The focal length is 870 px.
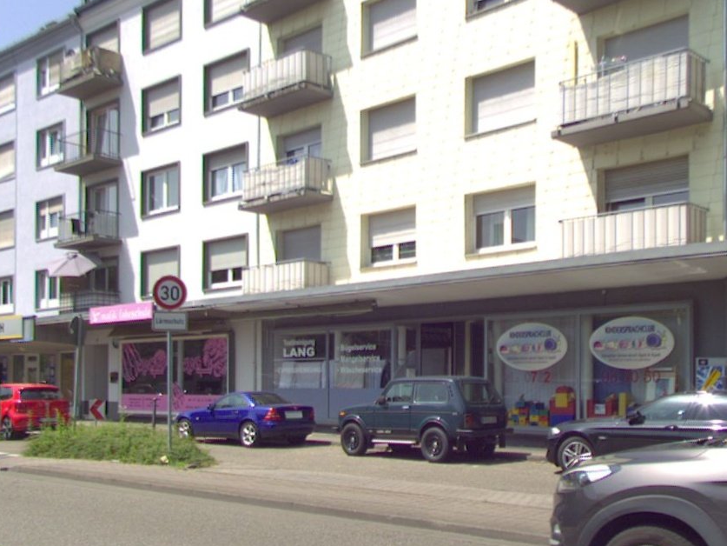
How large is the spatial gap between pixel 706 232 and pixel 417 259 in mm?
7488

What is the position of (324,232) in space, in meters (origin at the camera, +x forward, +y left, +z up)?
(24.63, 1.09, 1.08)

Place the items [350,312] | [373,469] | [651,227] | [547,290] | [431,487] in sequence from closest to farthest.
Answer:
[431,487], [373,469], [651,227], [547,290], [350,312]

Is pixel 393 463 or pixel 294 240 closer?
pixel 393 463

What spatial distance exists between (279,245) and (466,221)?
717cm

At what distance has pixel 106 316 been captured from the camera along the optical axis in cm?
2839

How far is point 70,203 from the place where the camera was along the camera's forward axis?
1360 inches

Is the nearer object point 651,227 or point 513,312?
point 651,227

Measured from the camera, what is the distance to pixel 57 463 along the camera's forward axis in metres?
16.3

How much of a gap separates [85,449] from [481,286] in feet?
28.6

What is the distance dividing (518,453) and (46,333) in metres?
20.6

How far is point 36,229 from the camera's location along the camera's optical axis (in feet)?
119

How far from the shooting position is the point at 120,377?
31075 mm

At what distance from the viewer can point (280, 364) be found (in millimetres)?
25845

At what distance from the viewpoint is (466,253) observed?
21058 millimetres

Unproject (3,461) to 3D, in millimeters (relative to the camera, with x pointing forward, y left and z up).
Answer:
(17394, 7281, -3704)

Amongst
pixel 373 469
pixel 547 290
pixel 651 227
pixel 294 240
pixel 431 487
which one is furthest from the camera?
pixel 294 240

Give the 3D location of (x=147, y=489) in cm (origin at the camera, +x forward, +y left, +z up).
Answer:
(1221, 308, -300)

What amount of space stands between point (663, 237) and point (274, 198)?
12.8m

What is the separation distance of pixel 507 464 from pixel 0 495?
29.6ft

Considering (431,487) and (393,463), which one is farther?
(393,463)

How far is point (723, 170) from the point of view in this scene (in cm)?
1667

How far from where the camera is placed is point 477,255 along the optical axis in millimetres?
21064
